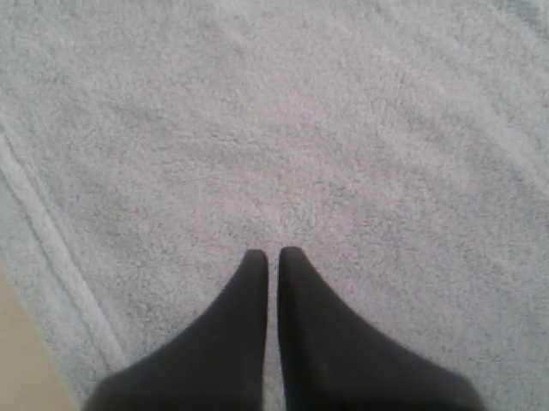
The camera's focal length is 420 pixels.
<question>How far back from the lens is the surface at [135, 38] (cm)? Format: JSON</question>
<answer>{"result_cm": 15.9}</answer>
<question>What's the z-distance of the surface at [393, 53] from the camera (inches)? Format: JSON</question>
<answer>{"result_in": 6.2}</answer>
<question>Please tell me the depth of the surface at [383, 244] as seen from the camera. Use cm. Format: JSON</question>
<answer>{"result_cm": 15.7}</answer>
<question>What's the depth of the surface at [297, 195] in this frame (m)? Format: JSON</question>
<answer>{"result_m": 0.157}</answer>
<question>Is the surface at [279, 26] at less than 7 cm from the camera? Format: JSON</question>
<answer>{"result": false}</answer>
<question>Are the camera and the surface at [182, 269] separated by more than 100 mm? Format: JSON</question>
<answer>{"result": true}</answer>
